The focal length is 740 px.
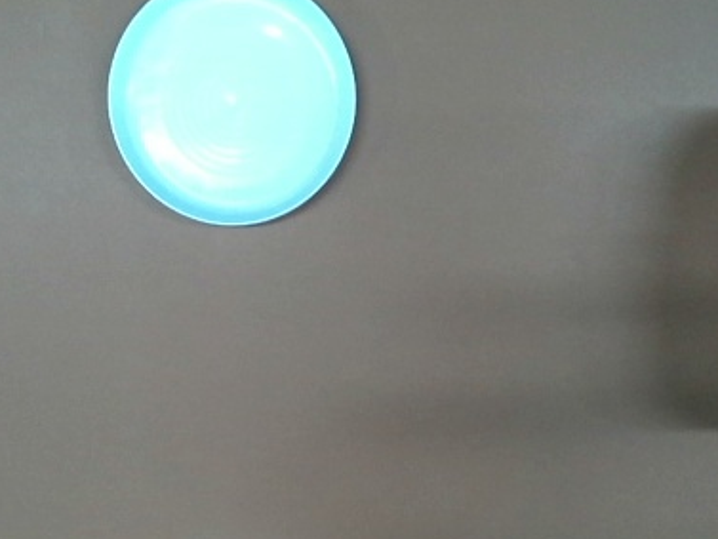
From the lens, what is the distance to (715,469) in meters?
0.62

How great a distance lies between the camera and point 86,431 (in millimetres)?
586

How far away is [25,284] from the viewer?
0.58 meters

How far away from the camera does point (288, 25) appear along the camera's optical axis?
56.8 centimetres

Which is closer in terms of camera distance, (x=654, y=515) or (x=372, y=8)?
(x=372, y=8)

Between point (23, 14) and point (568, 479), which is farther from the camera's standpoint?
point (568, 479)

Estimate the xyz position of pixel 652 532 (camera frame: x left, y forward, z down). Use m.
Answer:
(-0.247, 0.617, 0.222)

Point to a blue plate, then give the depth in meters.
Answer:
(233, 98), 0.572 meters

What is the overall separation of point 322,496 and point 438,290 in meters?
0.20

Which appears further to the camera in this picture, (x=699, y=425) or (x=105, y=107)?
(x=699, y=425)

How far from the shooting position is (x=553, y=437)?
60.7 cm

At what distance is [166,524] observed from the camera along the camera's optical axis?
1.953ft

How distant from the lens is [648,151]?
1.953 ft

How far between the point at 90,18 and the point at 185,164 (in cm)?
13.1

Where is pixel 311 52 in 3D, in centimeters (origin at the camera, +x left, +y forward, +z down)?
(3.7, 57.0, -16.3)

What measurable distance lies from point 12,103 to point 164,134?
121 millimetres

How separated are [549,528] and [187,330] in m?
0.34

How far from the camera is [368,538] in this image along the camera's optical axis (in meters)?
0.60
